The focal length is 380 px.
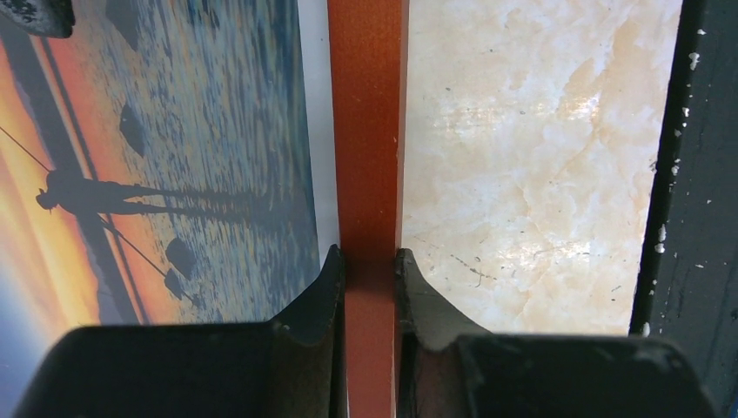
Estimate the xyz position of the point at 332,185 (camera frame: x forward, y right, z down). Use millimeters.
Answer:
(207, -23, -13)

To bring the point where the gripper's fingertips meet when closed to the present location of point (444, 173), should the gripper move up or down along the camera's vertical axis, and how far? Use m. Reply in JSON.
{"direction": "up", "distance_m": 0.038}

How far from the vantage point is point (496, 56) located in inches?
7.16

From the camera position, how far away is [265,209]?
21.4 centimetres

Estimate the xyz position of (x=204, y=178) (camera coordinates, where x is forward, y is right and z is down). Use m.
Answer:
(0.208, -0.095, -0.017)

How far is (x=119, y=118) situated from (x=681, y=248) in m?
0.317

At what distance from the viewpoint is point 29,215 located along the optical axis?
22.2 centimetres

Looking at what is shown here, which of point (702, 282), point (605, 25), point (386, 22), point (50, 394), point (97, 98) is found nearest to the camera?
point (50, 394)

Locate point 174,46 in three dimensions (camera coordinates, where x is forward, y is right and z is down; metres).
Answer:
(0.183, -0.099, -0.080)

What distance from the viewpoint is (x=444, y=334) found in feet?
0.230

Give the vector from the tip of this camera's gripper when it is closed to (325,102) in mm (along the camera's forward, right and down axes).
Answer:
(43, -25, -74)

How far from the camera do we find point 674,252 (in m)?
0.211

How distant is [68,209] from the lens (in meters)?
0.219

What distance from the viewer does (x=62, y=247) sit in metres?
0.229

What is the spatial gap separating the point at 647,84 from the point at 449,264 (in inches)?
5.37

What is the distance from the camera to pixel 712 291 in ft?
0.713

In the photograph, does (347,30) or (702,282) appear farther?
(702,282)

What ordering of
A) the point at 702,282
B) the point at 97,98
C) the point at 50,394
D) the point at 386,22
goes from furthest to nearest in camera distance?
the point at 702,282, the point at 97,98, the point at 386,22, the point at 50,394

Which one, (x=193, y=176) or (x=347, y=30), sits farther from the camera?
(x=193, y=176)

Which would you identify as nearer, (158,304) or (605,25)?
(605,25)

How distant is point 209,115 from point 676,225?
0.853 ft

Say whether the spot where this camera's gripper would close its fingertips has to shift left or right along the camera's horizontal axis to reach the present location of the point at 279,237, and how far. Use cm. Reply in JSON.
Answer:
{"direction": "left", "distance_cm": 5.6}

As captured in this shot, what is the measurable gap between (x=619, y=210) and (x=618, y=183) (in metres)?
0.016

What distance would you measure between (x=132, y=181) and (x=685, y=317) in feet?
1.102

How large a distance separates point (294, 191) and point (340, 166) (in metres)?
0.096

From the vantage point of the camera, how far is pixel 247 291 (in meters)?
0.237

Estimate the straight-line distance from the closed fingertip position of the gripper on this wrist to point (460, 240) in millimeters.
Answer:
86
